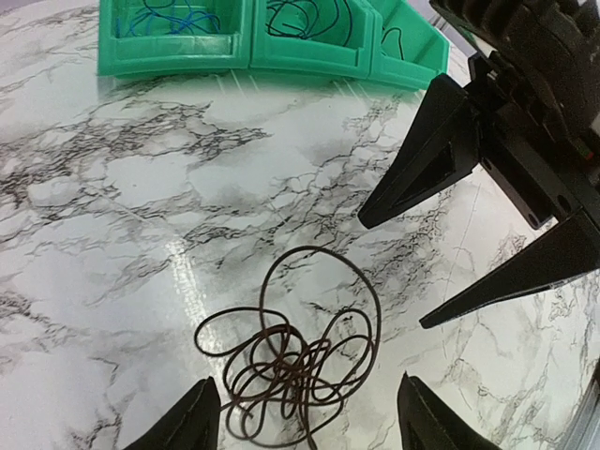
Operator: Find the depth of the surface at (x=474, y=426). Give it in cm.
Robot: 18.2 cm
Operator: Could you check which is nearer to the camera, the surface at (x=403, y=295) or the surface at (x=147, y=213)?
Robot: the surface at (x=147, y=213)
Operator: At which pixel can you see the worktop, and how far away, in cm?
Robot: (x=113, y=187), 17.6 cm
